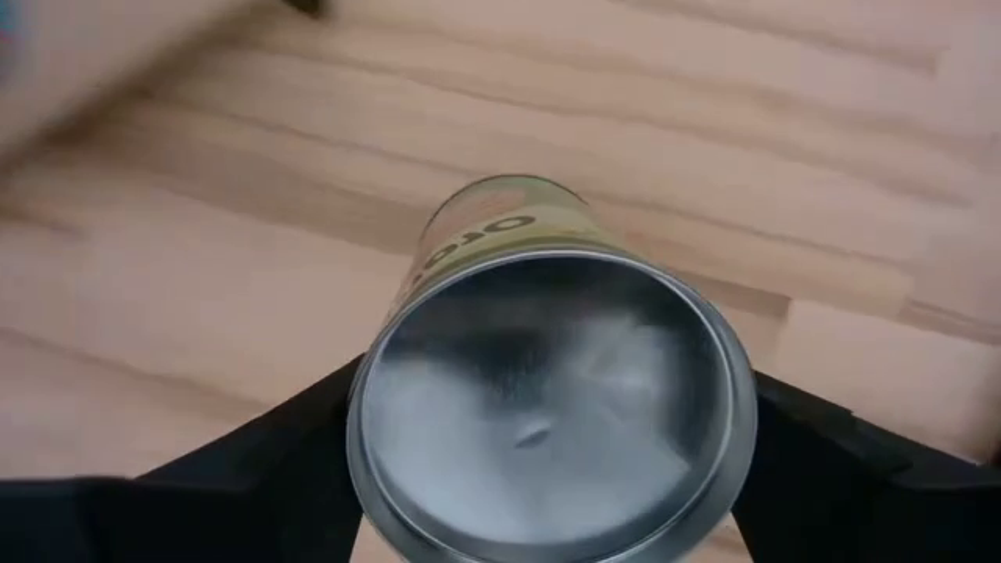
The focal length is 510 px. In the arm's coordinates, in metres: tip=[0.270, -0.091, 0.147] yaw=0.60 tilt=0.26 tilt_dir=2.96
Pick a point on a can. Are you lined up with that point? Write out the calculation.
Can: pixel (554, 415)
Where the gripper would land: (545, 371)
Error right in the image ≈ 0.003 m
Error up in the image ≈ 0.001 m
Image right, in the arm's axes = (cos(yaw), sin(yaw)) = (cos(0.60), sin(0.60)) = (0.825, 0.565)
Image up, in the arm's axes = (-sin(yaw), cos(yaw)) = (-0.565, 0.825)
Move = error right × image right + error up × image up = 0.003 × (0.825, 0.565) + 0.001 × (-0.565, 0.825) = (0.002, 0.003) m
New position = tip + move = (0.270, -0.091) + (0.002, 0.003) = (0.272, -0.088) m
Length of the move = √(0.002² + 0.003²) = 0.004 m
Lined up (within 0.02 m)? 0.004 < 0.02, so yes
